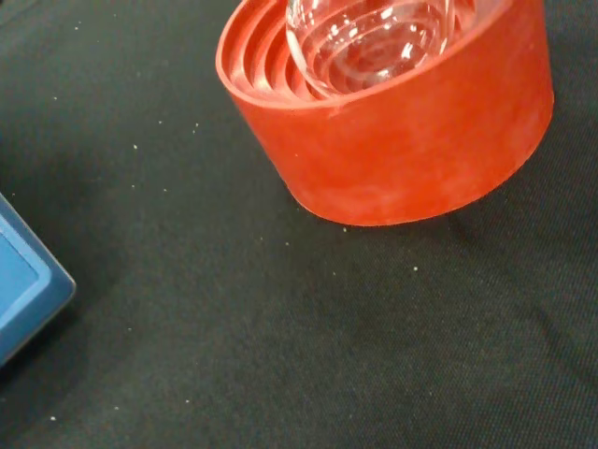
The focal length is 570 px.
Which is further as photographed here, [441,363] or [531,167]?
[531,167]

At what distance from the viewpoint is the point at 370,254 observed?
171mm

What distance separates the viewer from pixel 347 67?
0.552 ft

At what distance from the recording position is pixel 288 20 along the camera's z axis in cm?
16.9

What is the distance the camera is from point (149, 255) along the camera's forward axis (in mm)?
208

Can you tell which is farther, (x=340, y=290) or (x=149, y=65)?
(x=149, y=65)

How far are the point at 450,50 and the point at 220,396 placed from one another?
0.109 meters

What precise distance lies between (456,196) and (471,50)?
0.044 m

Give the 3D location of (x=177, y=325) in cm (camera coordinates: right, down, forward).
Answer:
(-3.9, 3.2, 18.3)

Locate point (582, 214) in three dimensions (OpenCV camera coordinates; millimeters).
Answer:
(74, -3, 153)

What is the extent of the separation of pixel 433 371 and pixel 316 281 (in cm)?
4.6

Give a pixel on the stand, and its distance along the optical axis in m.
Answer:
(411, 141), 0.147 m

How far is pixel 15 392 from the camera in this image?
19.2 cm

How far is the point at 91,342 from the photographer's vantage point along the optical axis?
19.3 centimetres

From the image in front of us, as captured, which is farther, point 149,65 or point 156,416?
point 149,65

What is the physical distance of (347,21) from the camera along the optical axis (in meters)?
0.165

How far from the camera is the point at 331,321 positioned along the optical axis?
0.162m

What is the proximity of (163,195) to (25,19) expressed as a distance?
0.876ft
